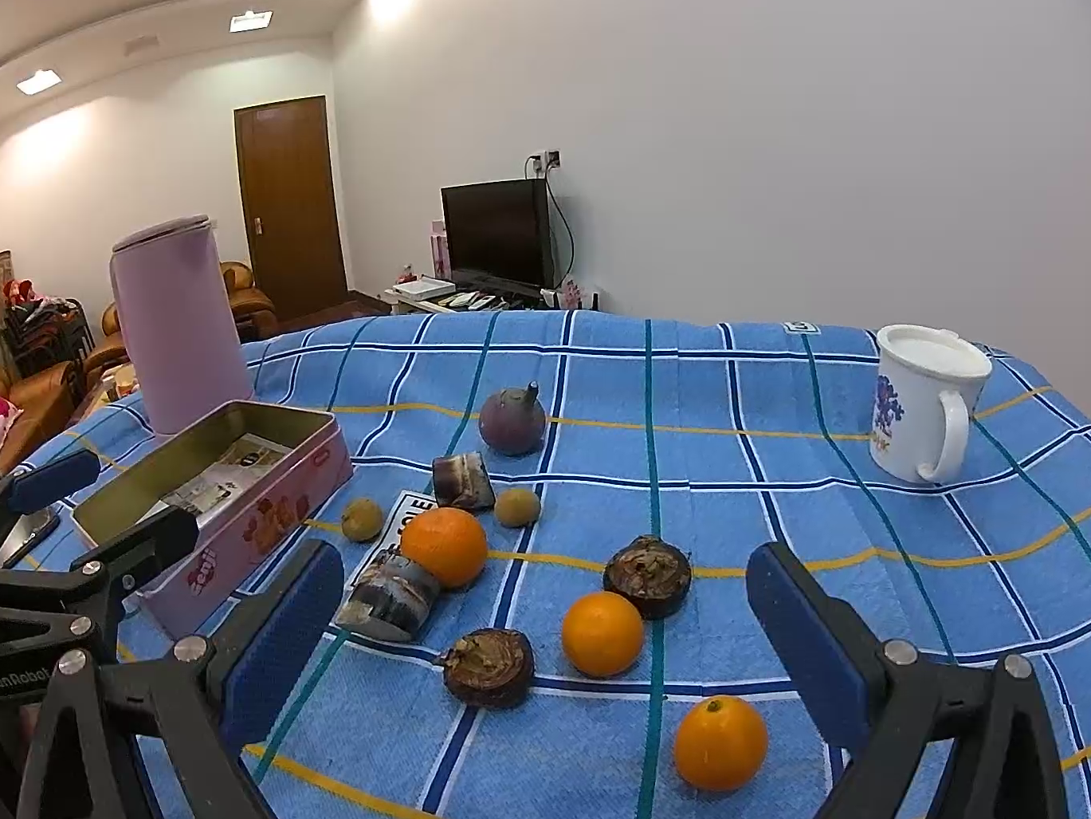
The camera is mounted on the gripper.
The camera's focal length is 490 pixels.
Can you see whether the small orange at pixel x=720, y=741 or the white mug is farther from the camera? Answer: white mug
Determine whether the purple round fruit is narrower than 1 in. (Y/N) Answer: N
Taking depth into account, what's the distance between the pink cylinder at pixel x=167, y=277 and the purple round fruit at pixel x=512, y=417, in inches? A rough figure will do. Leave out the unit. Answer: 15
